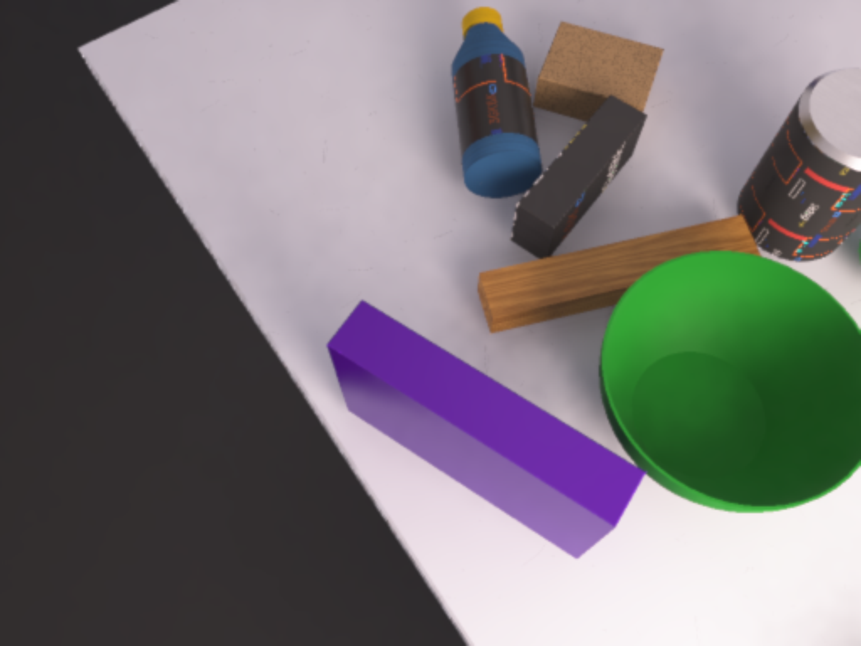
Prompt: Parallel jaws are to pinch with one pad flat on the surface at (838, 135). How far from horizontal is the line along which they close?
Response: 90 degrees

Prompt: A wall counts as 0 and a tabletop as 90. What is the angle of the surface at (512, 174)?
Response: 0 degrees

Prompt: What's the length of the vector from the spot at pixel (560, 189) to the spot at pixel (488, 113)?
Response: 7.1 centimetres

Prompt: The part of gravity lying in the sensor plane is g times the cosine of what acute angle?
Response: 66 degrees

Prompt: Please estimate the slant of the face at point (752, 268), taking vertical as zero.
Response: 6 degrees

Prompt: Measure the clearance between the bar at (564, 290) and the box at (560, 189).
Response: 0.8 centimetres

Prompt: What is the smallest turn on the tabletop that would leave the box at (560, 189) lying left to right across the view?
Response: 52 degrees

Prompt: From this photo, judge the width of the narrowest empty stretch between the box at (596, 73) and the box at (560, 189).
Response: 0.9 centimetres

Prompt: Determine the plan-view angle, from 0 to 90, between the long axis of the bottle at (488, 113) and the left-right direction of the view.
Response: 85 degrees

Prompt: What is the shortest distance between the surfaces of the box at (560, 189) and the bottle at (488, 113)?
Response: 0.6 centimetres

